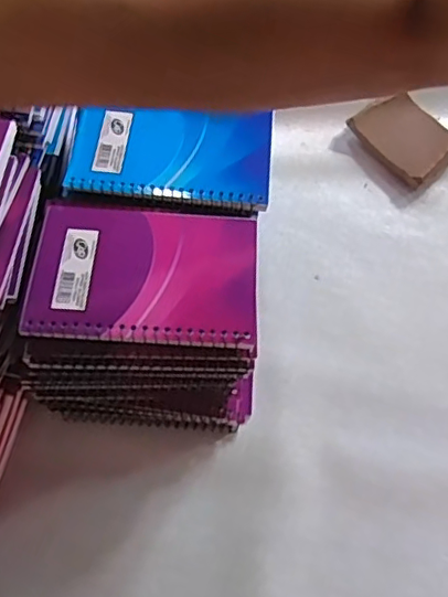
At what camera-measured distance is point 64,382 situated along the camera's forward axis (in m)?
0.404

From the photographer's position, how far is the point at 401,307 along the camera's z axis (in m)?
0.503

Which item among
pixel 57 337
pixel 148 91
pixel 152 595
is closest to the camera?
pixel 148 91

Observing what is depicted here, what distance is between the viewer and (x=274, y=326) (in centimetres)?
49.1

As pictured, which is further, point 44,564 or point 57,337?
point 44,564

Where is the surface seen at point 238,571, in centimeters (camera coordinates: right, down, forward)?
(1.0, 16.4, 43.4)

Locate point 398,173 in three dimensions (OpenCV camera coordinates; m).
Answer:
(0.156, -0.112, 0.533)

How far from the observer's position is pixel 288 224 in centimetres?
52.4

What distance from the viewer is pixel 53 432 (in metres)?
0.449

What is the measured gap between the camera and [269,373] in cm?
47.5

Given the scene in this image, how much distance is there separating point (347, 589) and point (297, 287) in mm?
202

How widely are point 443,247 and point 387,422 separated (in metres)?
0.154

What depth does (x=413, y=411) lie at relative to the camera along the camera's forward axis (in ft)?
1.555

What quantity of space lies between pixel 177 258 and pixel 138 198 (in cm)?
5.0

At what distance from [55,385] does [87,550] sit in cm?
10.7

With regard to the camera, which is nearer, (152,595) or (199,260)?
(199,260)

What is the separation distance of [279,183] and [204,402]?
210 millimetres

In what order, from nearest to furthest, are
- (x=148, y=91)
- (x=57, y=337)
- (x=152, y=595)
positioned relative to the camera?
(x=148, y=91) → (x=57, y=337) → (x=152, y=595)

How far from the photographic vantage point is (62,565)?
0.428 m

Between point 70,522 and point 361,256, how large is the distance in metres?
0.287

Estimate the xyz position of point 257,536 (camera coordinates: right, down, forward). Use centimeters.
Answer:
(2.3, 14.8, 44.2)

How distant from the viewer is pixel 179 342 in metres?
0.363
